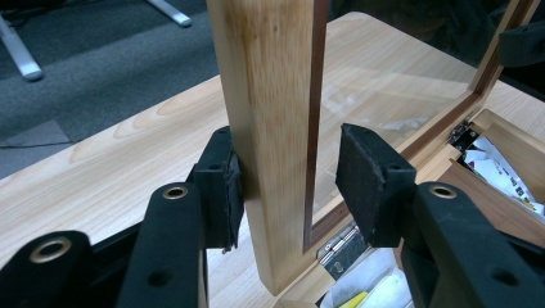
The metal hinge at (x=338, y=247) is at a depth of 0.145 meters.
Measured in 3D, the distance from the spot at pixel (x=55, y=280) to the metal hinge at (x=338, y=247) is 0.123 meters.
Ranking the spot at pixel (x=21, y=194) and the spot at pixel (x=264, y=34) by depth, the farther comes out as the spot at pixel (x=21, y=194).
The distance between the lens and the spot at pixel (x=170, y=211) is 0.067 meters.
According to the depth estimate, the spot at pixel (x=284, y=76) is 0.069 meters from the camera.
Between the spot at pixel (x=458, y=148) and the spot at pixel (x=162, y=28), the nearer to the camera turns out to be the spot at pixel (x=458, y=148).
